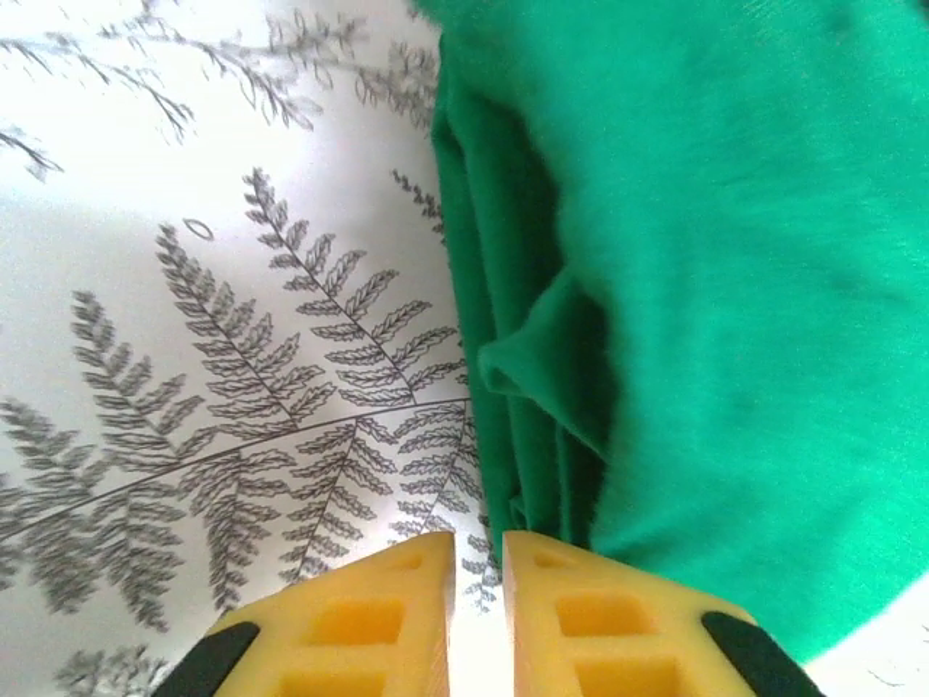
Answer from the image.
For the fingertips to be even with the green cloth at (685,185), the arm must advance 0.022 meters.
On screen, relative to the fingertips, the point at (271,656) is lower.
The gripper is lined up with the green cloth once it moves 0.032 meters to the right and 0.056 meters up.
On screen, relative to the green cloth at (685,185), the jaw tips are lower.
